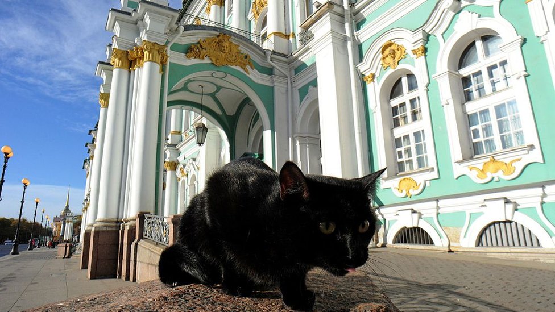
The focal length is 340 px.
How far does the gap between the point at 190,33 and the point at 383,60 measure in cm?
591

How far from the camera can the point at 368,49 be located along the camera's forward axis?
9.83 m

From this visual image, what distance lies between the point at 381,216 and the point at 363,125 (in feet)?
8.64

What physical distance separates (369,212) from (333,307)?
0.46 metres

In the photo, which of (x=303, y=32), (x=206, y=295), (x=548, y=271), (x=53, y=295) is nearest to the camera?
(x=206, y=295)

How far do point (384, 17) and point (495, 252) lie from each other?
256 inches

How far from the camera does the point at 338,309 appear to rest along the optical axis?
4.70ft

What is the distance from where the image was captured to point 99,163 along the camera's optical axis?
1167cm

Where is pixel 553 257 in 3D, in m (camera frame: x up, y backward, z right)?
(-1.68, -5.62, 4.55)

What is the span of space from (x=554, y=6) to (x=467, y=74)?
1963mm

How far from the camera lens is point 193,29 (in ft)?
35.1

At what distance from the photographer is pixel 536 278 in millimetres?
4008

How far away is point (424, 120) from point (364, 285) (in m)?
7.12

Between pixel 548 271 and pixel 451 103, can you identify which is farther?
pixel 451 103

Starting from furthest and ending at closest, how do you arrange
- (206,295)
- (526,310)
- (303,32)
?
1. (303,32)
2. (526,310)
3. (206,295)

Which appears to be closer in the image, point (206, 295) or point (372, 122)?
point (206, 295)

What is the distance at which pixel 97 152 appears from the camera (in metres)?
11.9

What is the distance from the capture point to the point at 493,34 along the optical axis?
7320 millimetres

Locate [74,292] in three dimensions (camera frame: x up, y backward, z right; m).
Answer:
(-2.63, -6.56, -3.90)

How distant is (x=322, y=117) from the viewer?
33.1 ft

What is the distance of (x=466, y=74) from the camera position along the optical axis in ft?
25.7

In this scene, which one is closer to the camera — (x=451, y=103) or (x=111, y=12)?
(x=451, y=103)

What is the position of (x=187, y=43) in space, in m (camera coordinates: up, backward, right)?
(3.56, -10.77, -2.83)
